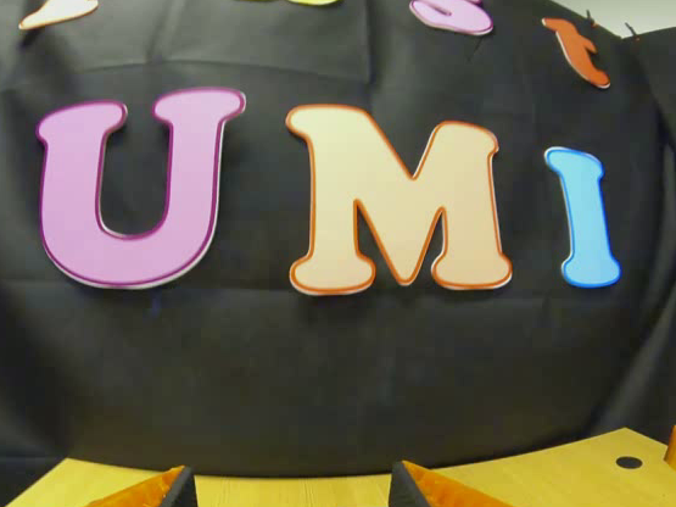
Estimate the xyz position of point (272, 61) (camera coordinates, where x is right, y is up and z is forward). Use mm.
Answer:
(-87, 328, 510)

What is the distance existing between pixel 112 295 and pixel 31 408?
0.839 feet

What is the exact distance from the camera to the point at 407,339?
1.592ft

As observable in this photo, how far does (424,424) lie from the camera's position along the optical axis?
0.49 meters

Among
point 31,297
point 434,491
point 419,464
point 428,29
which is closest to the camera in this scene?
point 434,491

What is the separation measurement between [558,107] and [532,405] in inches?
23.47

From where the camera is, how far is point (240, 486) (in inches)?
16.73

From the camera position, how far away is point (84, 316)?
0.41 meters

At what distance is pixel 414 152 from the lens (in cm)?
52.9

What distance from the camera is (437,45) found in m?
0.58

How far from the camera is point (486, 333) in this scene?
0.51 m

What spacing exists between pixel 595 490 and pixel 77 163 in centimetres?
87.9

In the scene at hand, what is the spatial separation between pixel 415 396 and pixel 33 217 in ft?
1.95

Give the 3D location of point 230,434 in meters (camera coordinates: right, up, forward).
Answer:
(-0.139, -0.269, 0.447)

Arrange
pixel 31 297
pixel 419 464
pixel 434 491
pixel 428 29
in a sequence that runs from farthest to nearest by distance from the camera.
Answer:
pixel 428 29
pixel 419 464
pixel 31 297
pixel 434 491

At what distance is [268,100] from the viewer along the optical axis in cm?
49.5

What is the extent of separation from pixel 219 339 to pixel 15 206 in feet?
1.20

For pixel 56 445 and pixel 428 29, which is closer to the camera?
pixel 56 445

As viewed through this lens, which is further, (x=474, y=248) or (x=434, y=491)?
(x=474, y=248)

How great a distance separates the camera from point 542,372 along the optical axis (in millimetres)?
513

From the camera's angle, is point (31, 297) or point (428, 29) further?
point (428, 29)

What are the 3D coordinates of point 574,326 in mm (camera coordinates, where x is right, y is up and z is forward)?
(377, -114, 525)

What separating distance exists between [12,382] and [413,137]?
0.71 m
